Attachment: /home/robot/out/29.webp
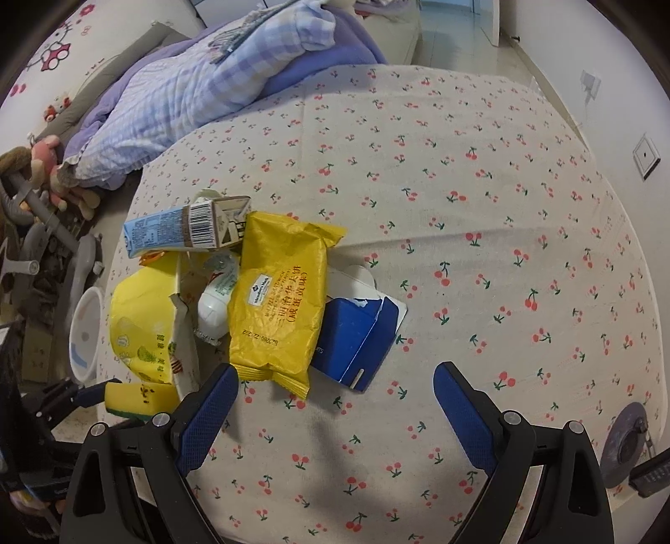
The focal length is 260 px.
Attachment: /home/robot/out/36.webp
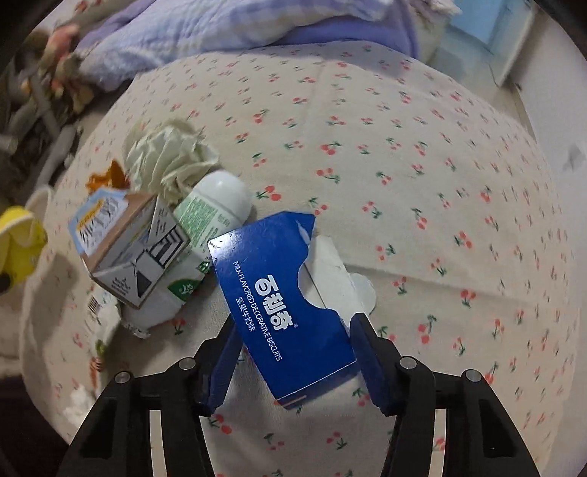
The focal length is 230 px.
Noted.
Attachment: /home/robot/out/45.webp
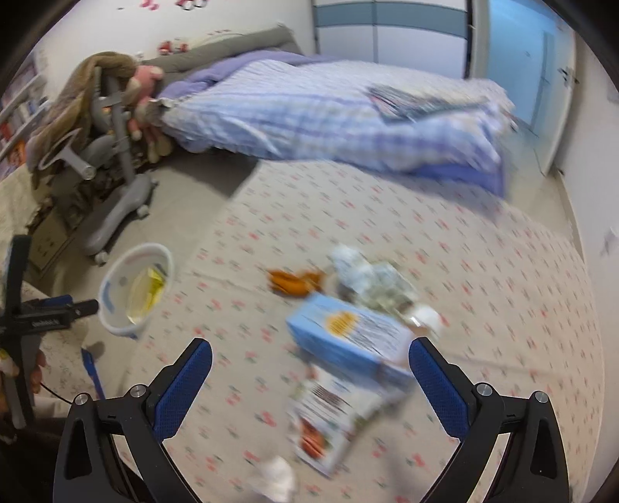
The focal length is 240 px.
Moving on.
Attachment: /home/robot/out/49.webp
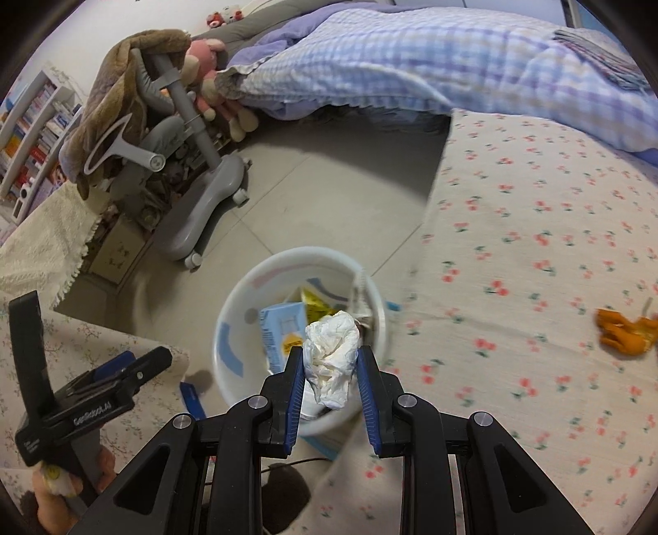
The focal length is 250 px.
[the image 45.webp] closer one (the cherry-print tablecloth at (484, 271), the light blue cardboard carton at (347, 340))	light blue cardboard carton
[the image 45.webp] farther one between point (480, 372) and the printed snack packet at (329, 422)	point (480, 372)
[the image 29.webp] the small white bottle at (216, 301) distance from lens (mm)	184
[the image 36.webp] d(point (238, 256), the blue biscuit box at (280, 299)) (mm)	31
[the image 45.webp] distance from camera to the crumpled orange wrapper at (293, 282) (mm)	266
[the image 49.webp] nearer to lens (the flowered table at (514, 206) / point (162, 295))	flowered table at (514, 206)
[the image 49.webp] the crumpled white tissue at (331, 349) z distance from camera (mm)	122
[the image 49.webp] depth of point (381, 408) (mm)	74
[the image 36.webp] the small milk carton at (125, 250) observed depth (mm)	85
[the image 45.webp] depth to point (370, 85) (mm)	419
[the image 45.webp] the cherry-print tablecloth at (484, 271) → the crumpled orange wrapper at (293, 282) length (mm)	256
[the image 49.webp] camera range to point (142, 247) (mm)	1240
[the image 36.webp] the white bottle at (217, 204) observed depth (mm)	128
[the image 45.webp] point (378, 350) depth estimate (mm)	165
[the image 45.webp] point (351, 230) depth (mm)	325
